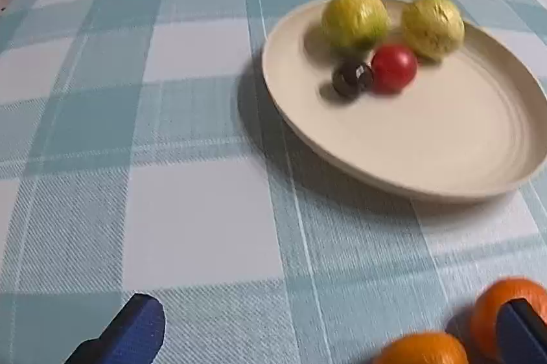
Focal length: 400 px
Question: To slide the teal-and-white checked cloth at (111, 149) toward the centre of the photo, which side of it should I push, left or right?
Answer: left

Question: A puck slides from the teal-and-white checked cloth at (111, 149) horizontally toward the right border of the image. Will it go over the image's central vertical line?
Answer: yes

